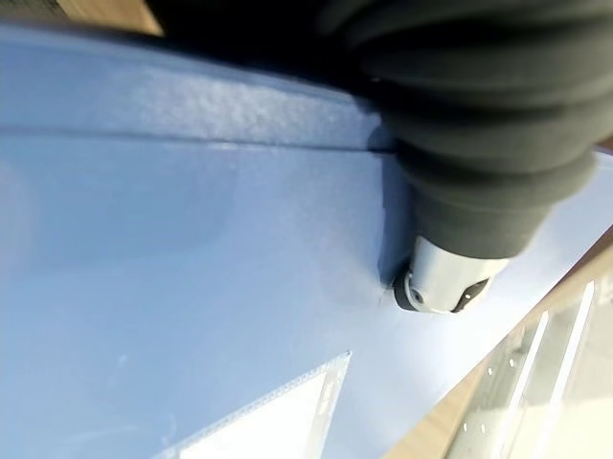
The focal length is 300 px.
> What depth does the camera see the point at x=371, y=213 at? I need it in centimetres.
Roughly 8.8 centimetres from the viewpoint.
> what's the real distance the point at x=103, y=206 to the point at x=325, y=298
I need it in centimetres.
Straight line: 6.5 centimetres.
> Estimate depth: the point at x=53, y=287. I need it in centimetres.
Somewhere near 5.4 centimetres.
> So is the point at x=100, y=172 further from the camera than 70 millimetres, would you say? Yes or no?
no
